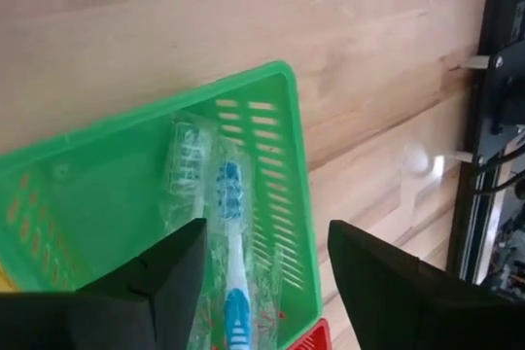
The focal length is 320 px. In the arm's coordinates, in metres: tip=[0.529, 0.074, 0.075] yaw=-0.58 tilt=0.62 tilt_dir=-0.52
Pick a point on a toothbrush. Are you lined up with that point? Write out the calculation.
Toothbrush: at (231, 255)
Spot straight below the gripper: (198, 186)
Offset right in the picture ≈ 0.008 m
Offset up in the picture ≈ -0.033 m
Picture right, in the arm's axes = (cos(yaw), sin(yaw)) = (cos(-0.58), sin(-0.58)) = (0.836, -0.548)
Picture up, in the arm's axes = (-sin(yaw), cos(yaw)) = (0.548, 0.836)
Move = offset right × picture right + offset up × picture up = 0.008 × (0.836, -0.548) + (-0.033) × (0.548, 0.836) = (-0.011, -0.032) m
Target = tip + move = (0.529, 0.074) + (-0.011, -0.032) = (0.518, 0.042) m
Distance to move = √((-0.011)² + (-0.032)²) = 0.034 m
Lined up (within 0.02 m)? 0.034 ≥ 0.02, so no
